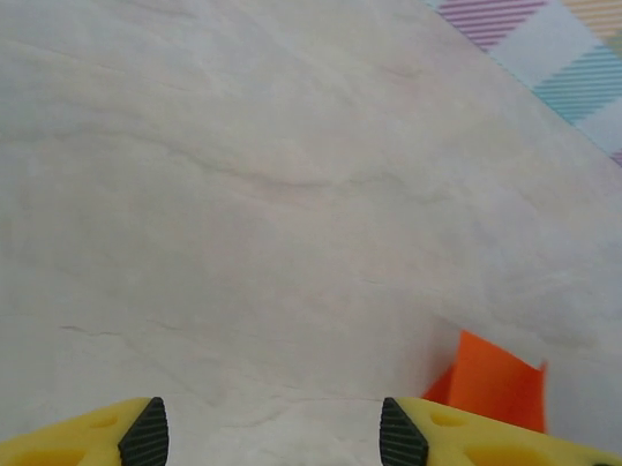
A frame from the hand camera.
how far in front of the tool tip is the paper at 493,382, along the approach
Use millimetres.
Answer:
167 mm
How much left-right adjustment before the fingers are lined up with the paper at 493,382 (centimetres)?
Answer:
Right 15 cm
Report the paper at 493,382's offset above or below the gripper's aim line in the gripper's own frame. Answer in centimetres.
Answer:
Down 14 cm
